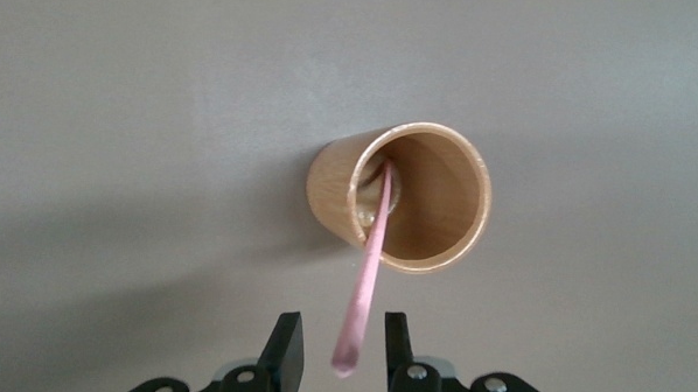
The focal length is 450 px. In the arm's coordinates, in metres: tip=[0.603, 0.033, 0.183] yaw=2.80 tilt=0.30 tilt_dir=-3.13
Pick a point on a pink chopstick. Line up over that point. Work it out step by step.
Pink chopstick: at (350, 340)
Where the gripper would land: (343, 336)
Offset right in the picture ≈ 0.000 m
Offset up in the picture ≈ 0.003 m
Picture right, in the arm's axes = (cos(yaw), sin(yaw)) = (cos(2.80), sin(2.80)) = (-0.942, 0.335)
Picture up, in the arm's axes = (-sin(yaw), cos(yaw)) = (-0.335, -0.942)
Move = offset right × picture right + offset up × picture up = 0.000 × (-0.942, 0.335) + 0.003 × (-0.335, -0.942) = (-0.001, -0.003) m
Target = tip + move = (0.603, 0.033) + (-0.001, -0.003) = (0.602, 0.030) m
Length of the move = √((-0.001)² + (-0.003)²) = 0.003 m
Lined up before the move (within 0.02 m)? 0.003 < 0.02, so yes
